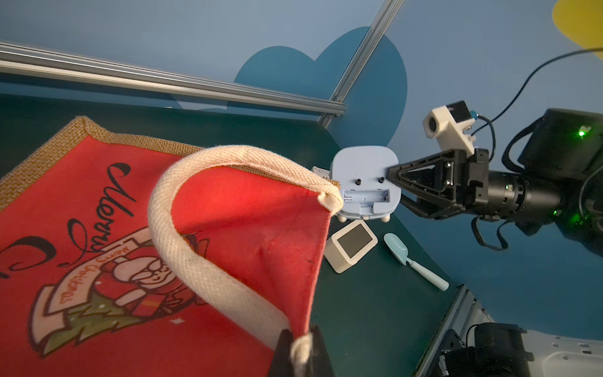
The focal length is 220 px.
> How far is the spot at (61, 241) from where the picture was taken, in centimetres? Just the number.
22.7
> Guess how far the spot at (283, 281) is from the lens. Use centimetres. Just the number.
11.1
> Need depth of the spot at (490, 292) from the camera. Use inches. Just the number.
23.3
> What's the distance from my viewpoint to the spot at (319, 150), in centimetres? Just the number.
72.9
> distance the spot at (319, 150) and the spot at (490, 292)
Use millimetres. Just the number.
601
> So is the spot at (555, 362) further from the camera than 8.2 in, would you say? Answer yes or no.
yes
